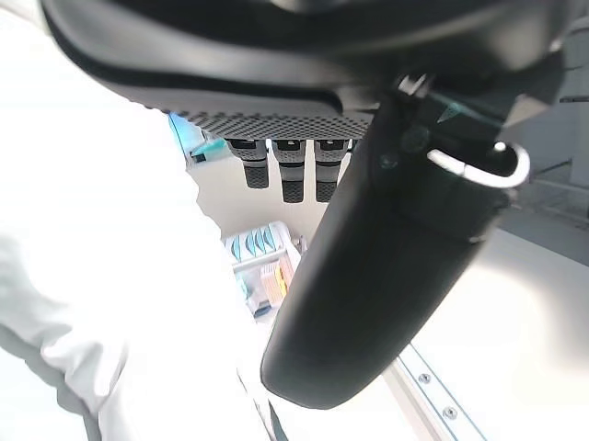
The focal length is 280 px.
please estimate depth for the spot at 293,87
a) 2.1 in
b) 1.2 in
a)
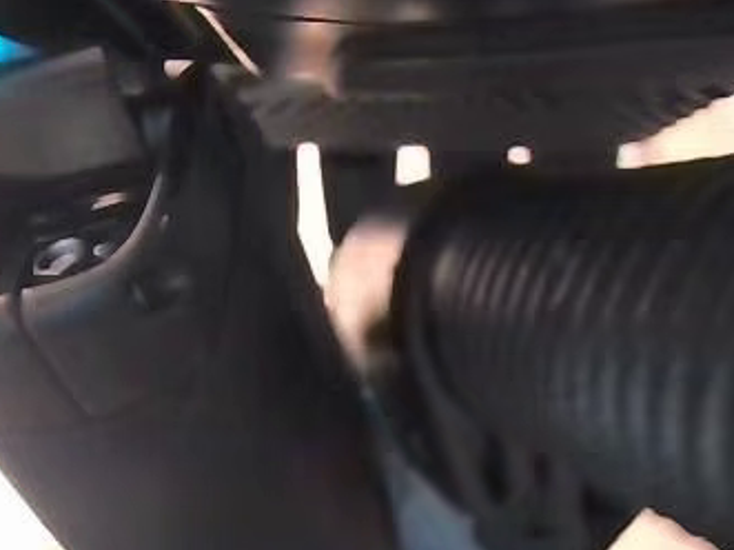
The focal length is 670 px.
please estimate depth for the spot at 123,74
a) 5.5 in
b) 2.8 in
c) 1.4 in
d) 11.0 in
b)
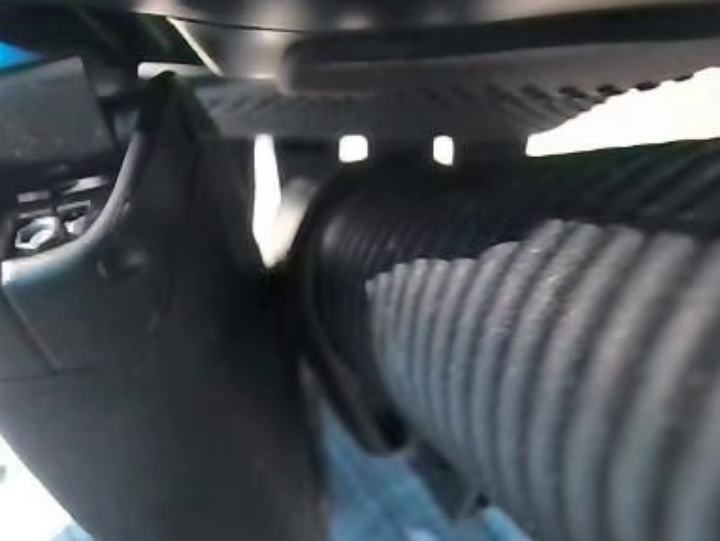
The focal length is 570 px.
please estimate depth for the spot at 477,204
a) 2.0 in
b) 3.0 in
b)
